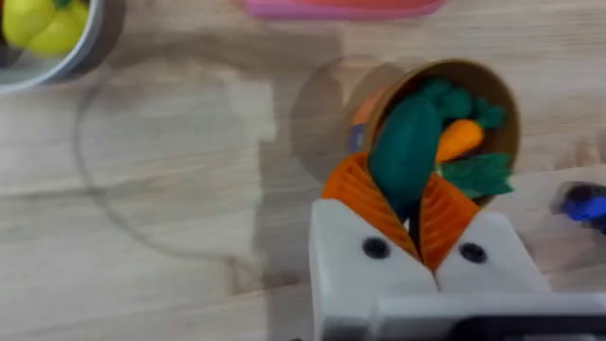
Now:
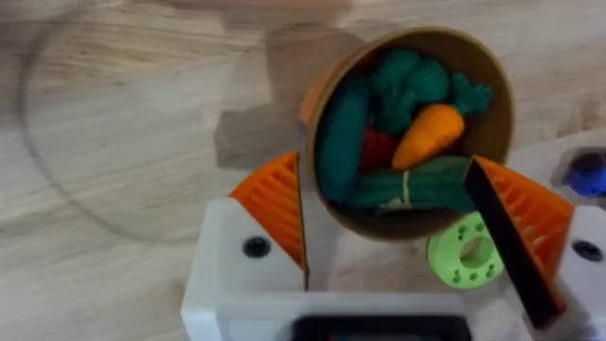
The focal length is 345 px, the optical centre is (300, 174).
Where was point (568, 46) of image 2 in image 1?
[565, 97]
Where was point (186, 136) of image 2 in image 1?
[259, 131]
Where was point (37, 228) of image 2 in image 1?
[132, 190]
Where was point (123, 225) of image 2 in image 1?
[199, 197]
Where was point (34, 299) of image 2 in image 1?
[117, 250]
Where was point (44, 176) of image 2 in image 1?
[146, 149]
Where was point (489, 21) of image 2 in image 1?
[502, 70]
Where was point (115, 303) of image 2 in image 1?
[181, 263]
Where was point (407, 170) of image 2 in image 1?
[438, 167]
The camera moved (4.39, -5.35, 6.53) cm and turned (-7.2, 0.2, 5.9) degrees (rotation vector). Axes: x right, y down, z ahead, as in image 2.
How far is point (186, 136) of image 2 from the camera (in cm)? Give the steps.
Match in image 1: (259, 131)
Lens distortion: small
Corrected for the turn = (259, 131) rotated by (7.2, -0.2, -5.9) degrees = (250, 91)
Shift in x = 250 - 186 = 64 px
Pixels from centre = 250 - 300 = -50 px
Depth = (focal length · move right - pixels from centre · move ahead) / shift = (345 · 4.39 - (-50) · 6.53) / 64 = (1514.55 - (-326.5)) / 64 = 1841.05 / 64 = 28.8 cm
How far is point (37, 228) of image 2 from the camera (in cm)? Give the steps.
Match in image 1: (132, 190)
Lens distortion: small
Corrected for the turn = (132, 190) rotated by (7.2, -0.2, -5.9) degrees = (131, 164)
Shift in x = 131 - 37 = 94 px
Pixels from centre = 131 - 300 = -169 px
Depth = (focal length · move right - pixels from centre · move ahead) / shift = (345 · 4.39 - (-169) · 6.53) / 94 = (1514.55 - (-1103.57)) / 94 = 2618.12 / 94 = 27.9 cm
